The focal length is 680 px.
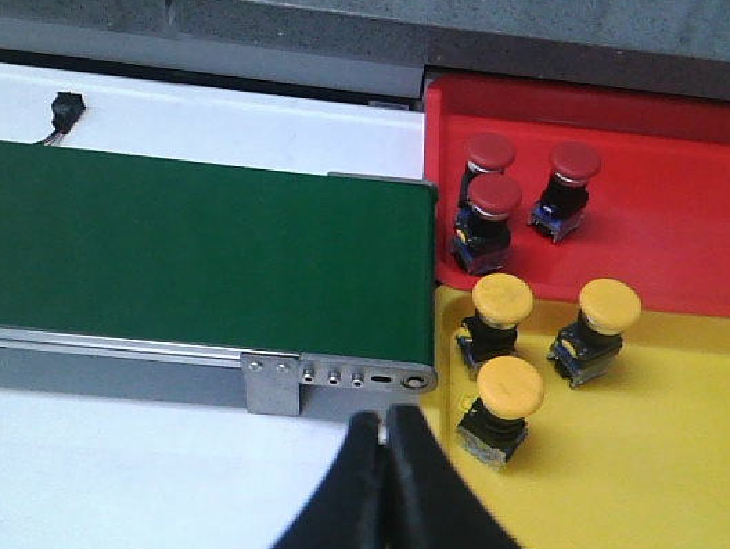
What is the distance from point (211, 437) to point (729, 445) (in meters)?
0.336

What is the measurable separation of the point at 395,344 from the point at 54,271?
208 millimetres

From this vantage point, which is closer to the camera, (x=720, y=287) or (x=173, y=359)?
(x=173, y=359)

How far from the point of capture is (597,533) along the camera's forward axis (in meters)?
0.405

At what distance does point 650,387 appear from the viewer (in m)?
0.472

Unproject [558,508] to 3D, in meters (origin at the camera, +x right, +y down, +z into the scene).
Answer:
(0.118, 0.142, 0.413)

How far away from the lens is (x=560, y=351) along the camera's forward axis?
0.458m

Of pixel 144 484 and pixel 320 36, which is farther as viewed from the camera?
pixel 320 36

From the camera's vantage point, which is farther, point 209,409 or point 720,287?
point 720,287

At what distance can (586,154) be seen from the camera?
0.505 meters

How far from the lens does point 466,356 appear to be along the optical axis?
458 mm

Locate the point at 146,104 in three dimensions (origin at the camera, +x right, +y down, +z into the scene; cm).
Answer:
(-19.7, -15.3, 62.5)

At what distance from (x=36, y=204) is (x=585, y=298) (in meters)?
0.354

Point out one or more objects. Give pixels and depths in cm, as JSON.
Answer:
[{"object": "yellow tray", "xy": [719, 516], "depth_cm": 41.5}]

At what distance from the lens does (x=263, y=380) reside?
0.408 meters

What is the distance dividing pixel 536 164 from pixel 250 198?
278mm

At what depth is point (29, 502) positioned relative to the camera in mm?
398

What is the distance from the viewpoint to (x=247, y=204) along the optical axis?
18.15 inches
